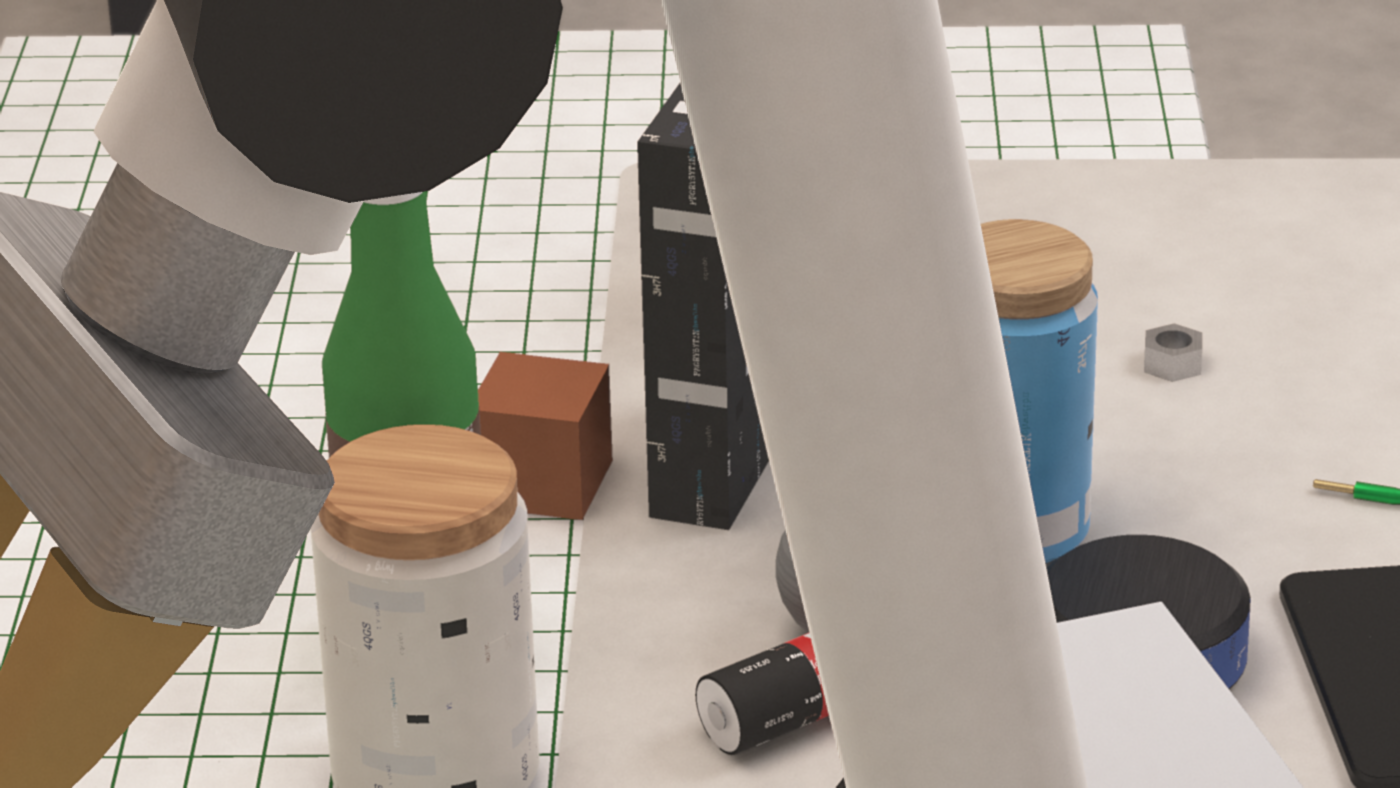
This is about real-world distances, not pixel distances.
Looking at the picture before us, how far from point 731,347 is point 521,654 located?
208mm

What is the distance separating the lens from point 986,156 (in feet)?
6.488

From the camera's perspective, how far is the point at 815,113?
3.428ft

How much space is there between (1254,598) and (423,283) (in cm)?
37.5

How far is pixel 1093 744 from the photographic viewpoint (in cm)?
140.3

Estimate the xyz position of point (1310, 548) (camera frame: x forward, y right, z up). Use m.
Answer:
(1.666, 0.255, -0.065)

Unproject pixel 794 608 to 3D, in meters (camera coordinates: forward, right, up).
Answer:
(1.588, 0.038, -0.086)

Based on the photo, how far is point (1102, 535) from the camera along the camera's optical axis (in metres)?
1.678

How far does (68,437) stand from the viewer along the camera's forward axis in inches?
40.70

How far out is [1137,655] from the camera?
1.449 metres

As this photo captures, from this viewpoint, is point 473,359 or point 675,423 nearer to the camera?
point 473,359

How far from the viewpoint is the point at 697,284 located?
1629mm

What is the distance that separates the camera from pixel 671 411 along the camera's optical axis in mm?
1664

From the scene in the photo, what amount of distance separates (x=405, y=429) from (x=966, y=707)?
1.313ft

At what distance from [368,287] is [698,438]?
207 millimetres

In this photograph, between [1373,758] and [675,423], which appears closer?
[1373,758]

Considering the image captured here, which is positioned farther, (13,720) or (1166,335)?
(1166,335)
